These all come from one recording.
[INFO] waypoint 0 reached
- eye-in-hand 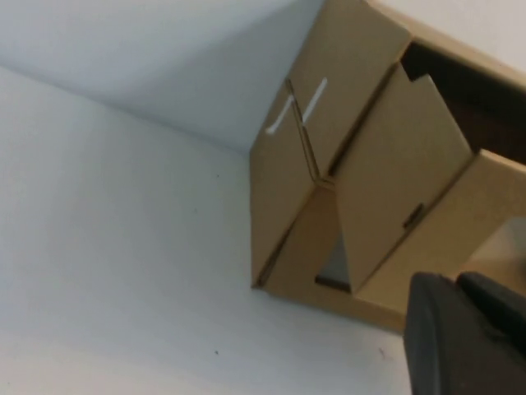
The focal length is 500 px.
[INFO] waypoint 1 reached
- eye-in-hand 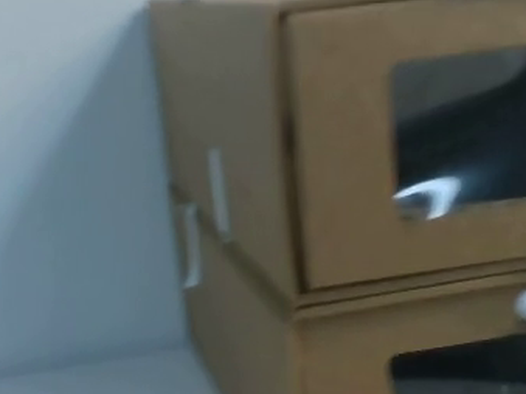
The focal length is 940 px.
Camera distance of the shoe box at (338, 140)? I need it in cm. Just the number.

39.0

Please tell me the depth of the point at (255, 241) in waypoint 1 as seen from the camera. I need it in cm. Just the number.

45.4

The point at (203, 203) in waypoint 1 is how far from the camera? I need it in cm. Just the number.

57.6

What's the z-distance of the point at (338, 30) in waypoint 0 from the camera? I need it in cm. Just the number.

52.2

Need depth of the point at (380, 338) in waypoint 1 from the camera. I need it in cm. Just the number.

41.5

